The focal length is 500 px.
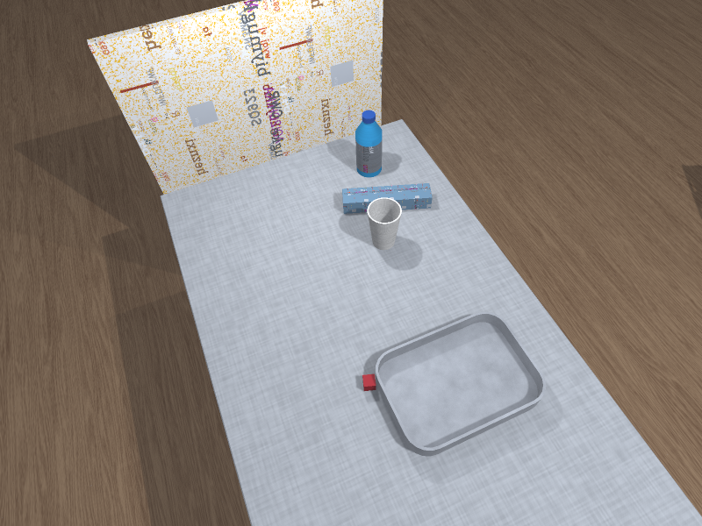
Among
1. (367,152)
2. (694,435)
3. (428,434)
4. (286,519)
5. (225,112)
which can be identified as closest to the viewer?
(286,519)

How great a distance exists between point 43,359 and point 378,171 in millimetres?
1273

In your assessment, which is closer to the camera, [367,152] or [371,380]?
[371,380]

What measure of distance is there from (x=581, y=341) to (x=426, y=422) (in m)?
0.948

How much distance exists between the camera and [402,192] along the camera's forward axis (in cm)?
113.5

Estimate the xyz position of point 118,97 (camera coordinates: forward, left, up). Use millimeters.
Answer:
(1142, 532, 379)

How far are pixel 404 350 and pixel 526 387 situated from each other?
228 mm

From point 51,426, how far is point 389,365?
1.171m

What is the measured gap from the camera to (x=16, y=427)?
1508 millimetres

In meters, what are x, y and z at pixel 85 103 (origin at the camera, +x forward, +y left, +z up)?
(2.393, 1.274, 0.764)

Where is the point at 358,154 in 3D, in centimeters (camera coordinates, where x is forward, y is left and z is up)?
(117.3, -1.8, 25.5)

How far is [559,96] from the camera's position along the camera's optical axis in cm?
229.4

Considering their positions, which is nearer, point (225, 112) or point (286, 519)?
point (286, 519)

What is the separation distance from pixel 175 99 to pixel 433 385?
890 mm

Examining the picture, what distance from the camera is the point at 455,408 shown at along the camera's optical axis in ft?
2.901

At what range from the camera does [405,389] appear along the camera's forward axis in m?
0.907

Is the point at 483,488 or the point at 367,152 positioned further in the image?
the point at 367,152

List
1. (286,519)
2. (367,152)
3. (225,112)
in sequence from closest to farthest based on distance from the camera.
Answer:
1. (286,519)
2. (367,152)
3. (225,112)

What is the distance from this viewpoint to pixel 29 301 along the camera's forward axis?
69.46 inches

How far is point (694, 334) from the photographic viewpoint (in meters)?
1.599

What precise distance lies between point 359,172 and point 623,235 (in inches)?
45.82

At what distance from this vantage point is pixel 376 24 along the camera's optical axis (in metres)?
1.261

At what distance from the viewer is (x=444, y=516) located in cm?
78.9
